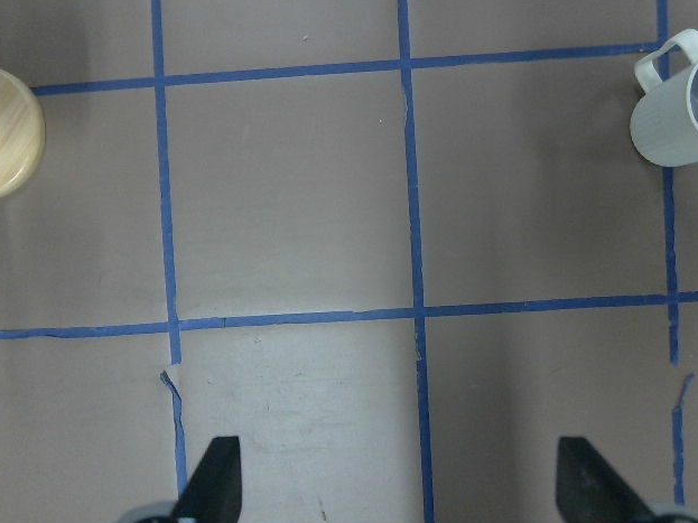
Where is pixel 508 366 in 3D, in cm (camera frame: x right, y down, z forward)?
(15.1, 10.0, 49.3)

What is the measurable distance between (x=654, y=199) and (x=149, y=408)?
524 mm

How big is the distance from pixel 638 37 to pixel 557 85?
0.088 m

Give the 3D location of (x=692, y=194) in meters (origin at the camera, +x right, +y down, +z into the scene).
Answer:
(0.323, -0.063, 0.484)

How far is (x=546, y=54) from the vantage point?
0.488 m

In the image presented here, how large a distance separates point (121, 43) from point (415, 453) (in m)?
0.488

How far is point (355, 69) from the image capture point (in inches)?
19.54

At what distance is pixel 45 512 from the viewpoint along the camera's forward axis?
1.693 ft

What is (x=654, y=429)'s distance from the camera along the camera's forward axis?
48.7 cm

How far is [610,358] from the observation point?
48.8cm

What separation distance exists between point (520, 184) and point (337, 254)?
0.186 metres

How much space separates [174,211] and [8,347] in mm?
215

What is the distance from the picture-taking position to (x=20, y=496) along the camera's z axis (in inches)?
20.34

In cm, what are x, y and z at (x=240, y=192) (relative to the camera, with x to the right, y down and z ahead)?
(-10.5, -6.7, 50.3)

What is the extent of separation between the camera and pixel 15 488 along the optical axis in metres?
0.517

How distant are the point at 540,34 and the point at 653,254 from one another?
23.4cm

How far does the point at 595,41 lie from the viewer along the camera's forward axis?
0.486 meters

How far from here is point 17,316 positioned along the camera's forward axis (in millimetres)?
515
